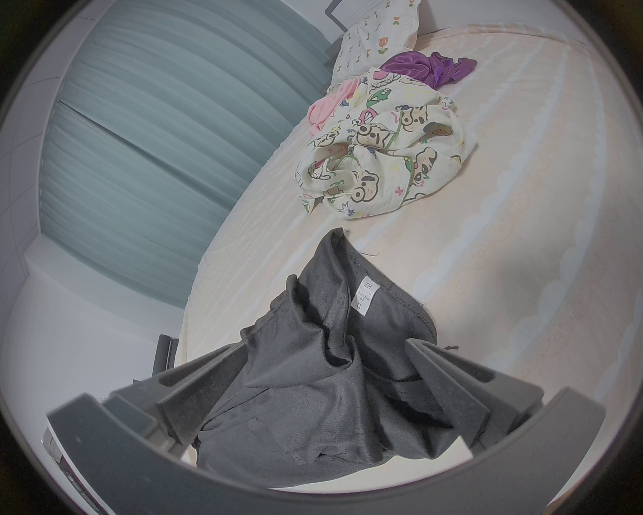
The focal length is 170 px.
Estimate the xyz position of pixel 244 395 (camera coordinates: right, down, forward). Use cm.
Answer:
(-10.1, 18.1, 18.0)

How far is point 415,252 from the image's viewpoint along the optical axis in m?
0.14

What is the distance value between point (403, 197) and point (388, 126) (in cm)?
10.3

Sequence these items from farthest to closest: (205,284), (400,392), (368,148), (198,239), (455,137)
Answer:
(198,239) → (205,284) → (368,148) → (455,137) → (400,392)

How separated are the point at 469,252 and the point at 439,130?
0.14 metres

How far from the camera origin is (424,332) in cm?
10.2

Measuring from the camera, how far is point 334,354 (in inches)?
4.81

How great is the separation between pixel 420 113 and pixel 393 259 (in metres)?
0.17

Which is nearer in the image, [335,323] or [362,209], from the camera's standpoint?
[335,323]

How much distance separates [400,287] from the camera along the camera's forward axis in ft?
0.44

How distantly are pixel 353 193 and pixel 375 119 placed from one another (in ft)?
0.40

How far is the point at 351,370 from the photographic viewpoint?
106mm

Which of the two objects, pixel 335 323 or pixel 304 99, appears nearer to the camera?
pixel 335 323

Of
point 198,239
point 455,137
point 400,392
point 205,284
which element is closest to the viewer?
point 400,392

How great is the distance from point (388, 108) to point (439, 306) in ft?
0.78

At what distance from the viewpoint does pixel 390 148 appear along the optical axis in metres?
0.17

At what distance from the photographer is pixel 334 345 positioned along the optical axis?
0.13m

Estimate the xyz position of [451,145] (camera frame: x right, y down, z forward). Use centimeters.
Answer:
(11.1, -9.6, 11.1)

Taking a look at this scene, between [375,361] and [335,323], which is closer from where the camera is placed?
[375,361]

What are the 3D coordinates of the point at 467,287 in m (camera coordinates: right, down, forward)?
(0.101, 0.020, 0.098)

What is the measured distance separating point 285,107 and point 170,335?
9.204ft

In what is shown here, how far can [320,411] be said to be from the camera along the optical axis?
0.348 ft

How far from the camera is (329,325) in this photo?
144 mm
